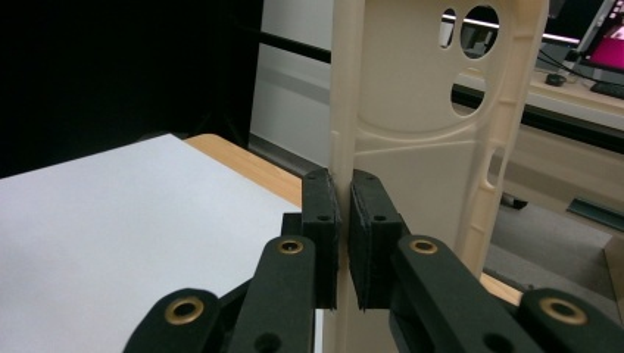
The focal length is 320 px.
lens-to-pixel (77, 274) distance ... 32.7cm
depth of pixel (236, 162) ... 60.8cm
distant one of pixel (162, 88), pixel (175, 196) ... pixel (162, 88)
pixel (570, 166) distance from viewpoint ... 111.4cm
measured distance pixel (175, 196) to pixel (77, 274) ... 16.0cm
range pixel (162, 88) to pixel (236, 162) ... 99.3cm
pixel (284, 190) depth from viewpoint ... 55.3cm
